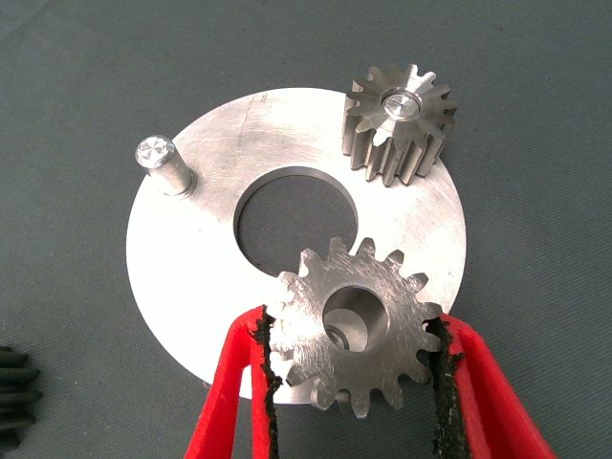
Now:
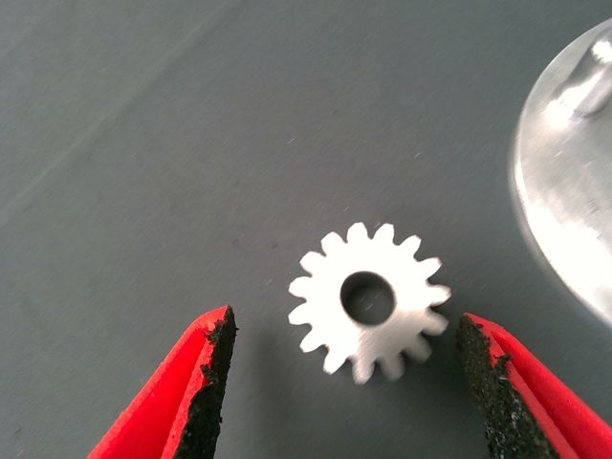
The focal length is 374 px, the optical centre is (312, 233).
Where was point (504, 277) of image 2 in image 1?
[118, 340]
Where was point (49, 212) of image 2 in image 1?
out of view
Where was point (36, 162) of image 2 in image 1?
out of view
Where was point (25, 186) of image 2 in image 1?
out of view
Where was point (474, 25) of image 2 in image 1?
[129, 114]
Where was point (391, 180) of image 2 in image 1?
[35, 261]
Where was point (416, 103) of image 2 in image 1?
[68, 188]
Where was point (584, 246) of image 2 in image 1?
[171, 307]
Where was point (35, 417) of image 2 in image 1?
out of view
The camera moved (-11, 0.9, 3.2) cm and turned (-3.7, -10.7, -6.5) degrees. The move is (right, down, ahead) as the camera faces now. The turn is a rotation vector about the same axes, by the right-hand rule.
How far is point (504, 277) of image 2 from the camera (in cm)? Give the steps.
In image 1: (118, 340)
Lens distortion: small
Without the rotation = (118, 340) rotated by (3.7, 10.7, 6.5) degrees = (193, 291)
Shift in x = 193 - 504 = -311 px
Pixels from centre = 193 - 312 = -119 px
Depth = (focal length · move right - pixels from centre · move ahead) / shift = (374 · (-11) - (-119) · 3.2) / (-311) = (-4114 - (-380.8)) / (-311) = -3733.2 / (-311) = 12.0 cm
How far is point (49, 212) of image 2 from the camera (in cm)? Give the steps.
In image 1: out of view, so can't triangulate
Depth ≈ 15.1 cm
